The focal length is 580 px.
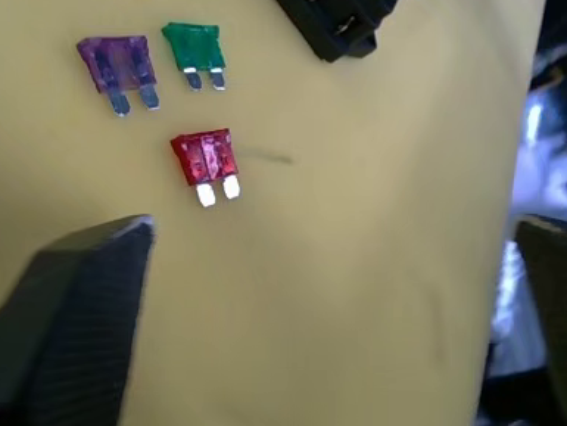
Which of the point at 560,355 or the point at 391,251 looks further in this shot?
the point at 391,251

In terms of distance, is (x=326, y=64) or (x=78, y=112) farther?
(x=326, y=64)

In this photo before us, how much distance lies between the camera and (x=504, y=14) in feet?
1.415

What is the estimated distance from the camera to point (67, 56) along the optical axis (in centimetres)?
14.0

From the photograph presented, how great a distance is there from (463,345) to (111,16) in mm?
168

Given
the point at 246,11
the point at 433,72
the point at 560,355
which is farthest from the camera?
the point at 433,72

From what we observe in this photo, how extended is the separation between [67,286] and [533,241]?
7.3cm

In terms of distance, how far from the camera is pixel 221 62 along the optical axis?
0.569 feet

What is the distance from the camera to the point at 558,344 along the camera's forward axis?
87mm

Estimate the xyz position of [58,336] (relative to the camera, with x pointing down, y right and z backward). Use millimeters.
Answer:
(13, -24, -63)

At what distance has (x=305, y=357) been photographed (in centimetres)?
15.7

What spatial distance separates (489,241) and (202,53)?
0.169 m

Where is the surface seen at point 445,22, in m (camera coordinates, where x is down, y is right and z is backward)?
(-0.110, 0.093, -0.332)

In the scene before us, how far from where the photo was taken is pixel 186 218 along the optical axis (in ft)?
0.484

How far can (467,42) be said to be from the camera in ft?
1.143

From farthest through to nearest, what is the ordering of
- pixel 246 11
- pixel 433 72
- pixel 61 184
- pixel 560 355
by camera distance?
1. pixel 433 72
2. pixel 246 11
3. pixel 61 184
4. pixel 560 355

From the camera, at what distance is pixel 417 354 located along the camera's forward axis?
198 millimetres

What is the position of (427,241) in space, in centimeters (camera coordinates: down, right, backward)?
(1.1, 5.7, -22.9)

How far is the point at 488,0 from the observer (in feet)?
1.349

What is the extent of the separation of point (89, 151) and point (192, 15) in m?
0.066

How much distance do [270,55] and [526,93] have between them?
0.265 meters

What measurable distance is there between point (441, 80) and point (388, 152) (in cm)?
8.6

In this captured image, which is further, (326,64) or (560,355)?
(326,64)
